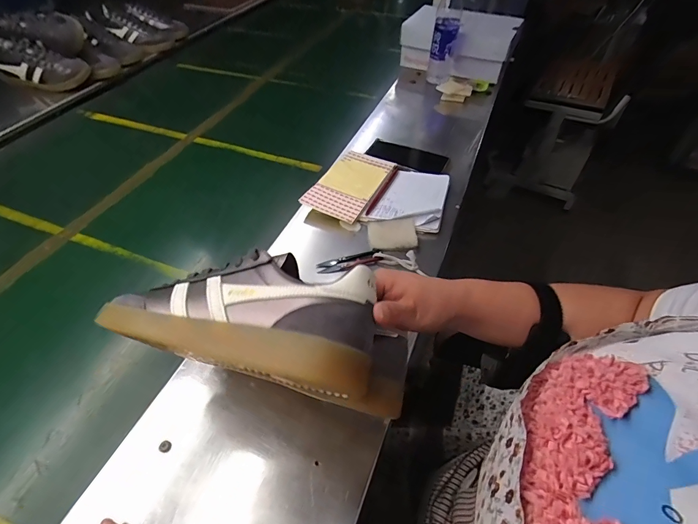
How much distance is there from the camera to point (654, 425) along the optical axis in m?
0.177

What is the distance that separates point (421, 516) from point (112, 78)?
1.274 m

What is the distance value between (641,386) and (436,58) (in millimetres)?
957

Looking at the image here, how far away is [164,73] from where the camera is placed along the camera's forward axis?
45.76 inches

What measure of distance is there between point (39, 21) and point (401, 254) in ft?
3.605

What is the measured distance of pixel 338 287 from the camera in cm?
27.0

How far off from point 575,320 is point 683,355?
13.9 centimetres

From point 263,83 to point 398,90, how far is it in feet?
1.276

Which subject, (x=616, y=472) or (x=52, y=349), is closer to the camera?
(x=616, y=472)

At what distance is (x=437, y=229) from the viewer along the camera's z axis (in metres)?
0.595

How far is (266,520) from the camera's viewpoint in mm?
348

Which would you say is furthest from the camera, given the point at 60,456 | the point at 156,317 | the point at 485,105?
the point at 485,105

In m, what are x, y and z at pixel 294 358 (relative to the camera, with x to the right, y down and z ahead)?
(-0.037, 0.065, 0.245)

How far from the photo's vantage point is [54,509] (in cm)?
38.1

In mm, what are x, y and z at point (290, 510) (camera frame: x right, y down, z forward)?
(-57, 241, 354)

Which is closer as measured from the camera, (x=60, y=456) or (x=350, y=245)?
(x=60, y=456)

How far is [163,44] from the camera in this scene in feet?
3.791

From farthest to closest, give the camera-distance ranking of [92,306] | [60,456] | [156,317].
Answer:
[92,306] → [60,456] → [156,317]

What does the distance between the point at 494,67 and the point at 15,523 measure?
4.021 feet

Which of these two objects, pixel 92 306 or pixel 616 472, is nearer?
pixel 616 472

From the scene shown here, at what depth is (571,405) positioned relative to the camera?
20.5cm

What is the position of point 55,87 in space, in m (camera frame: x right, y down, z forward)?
(-0.778, -0.463, 0.964)

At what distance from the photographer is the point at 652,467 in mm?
167
